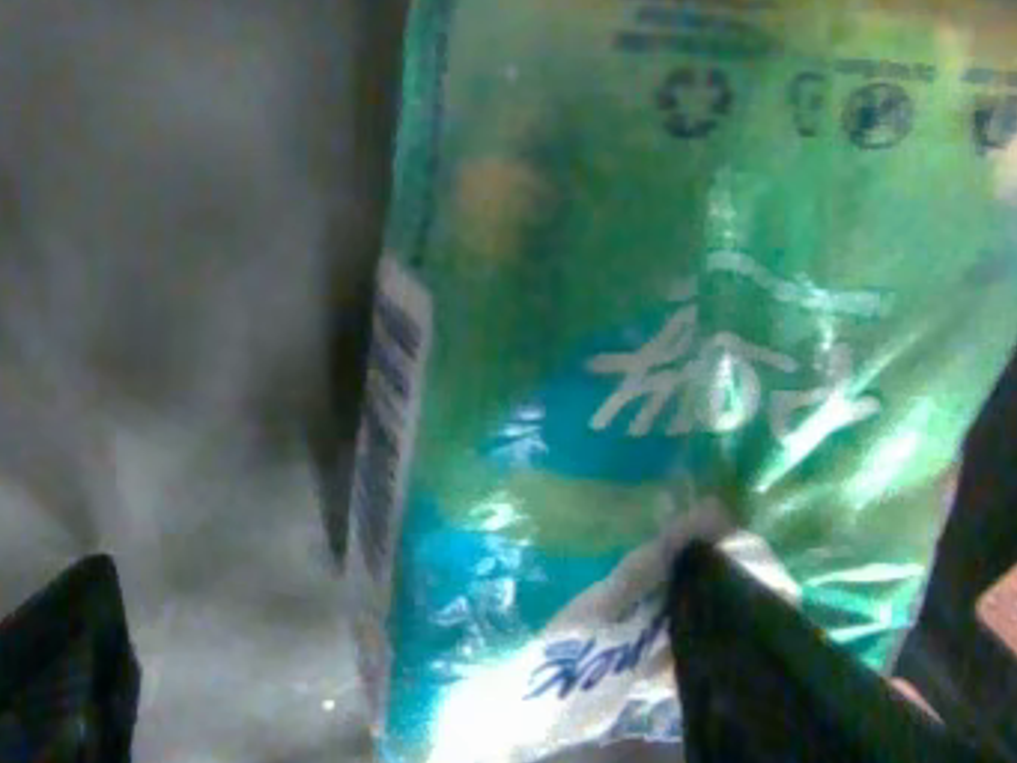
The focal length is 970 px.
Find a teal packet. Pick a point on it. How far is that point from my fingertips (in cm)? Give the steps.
Where the fingertips would meet: at (397, 604), depth ≈ 9.5 cm
Teal packet: at (756, 144), depth ≈ 6.5 cm
Ahead = object depth - fingertip depth = 6.5 - 9.5 = -3.0 cm
Right of the fingertips ≈ 2.4 cm
Down from the fingertips ≈ -4.2 cm
Total distance = √(ahead² + right² + down²) = √((-3.0)² + 2.4² + (-4.2)²) = 5.7 cm
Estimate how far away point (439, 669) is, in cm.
8.1
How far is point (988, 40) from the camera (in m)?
0.066
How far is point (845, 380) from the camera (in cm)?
7.4
